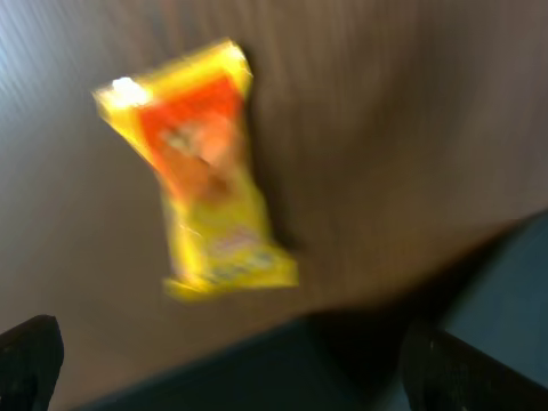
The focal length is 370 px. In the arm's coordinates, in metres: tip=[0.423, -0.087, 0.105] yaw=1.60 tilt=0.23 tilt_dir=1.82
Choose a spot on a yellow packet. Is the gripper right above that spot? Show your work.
Yellow packet: pixel (171, 109)
Where the gripper would land: (185, 211)
Offset right in the image ≈ -0.003 m
Offset up in the image ≈ 0.044 m
Image right, in the arm's axes = (cos(yaw), sin(yaw)) = (cos(1.60), sin(1.60)) = (-0.029, 1.000)
Image up, in the arm's axes = (-sin(yaw), cos(yaw)) = (-1.000, -0.029)
Move = offset right × image right + offset up × image up = -0.003 × (-0.029, 1.000) + 0.044 × (-1.000, -0.029) = (-0.044, -0.004) m
Target = tip + move = (0.423, -0.087) + (-0.044, -0.004) = (0.379, -0.091) m
Distance to move = √((-0.044)² + (-0.004)²) = 0.044 m
Lined up (within 0.02 m)? 0.044 ≥ 0.02, so no
